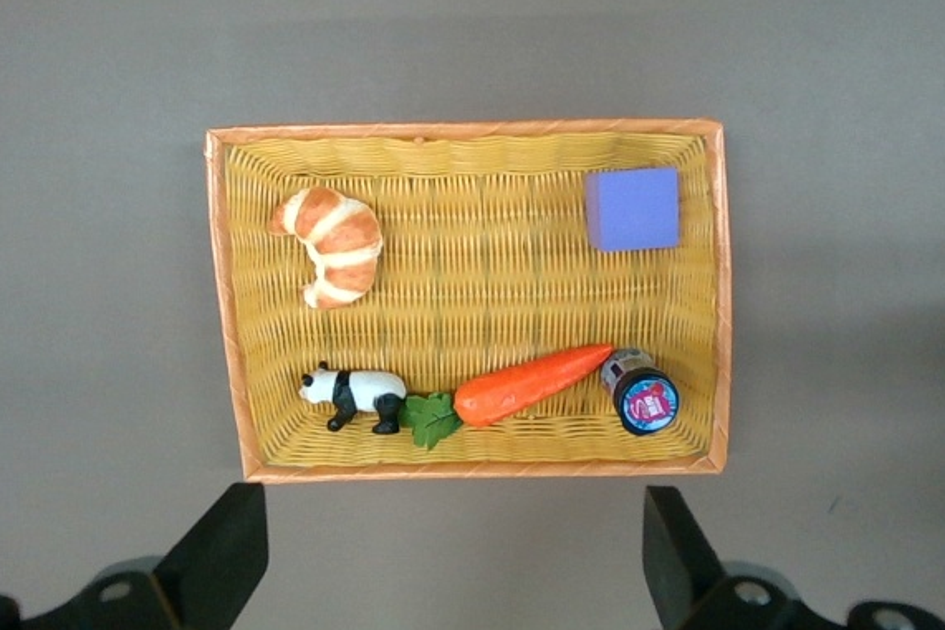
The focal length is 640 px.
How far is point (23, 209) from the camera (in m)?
0.545
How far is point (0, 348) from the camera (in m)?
0.562
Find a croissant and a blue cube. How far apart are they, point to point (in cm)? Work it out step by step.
Croissant: pixel (336, 229), depth ≈ 49.8 cm
Blue cube: pixel (631, 204), depth ≈ 48.6 cm
Gap across the image ≈ 22.7 cm
Depth gap = 49.8 - 48.6 = 1.2 cm
Total distance = √(gap across the image² + depth gap²) = √(22.7² + 1.2²) = 22.7 cm
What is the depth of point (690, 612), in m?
0.108
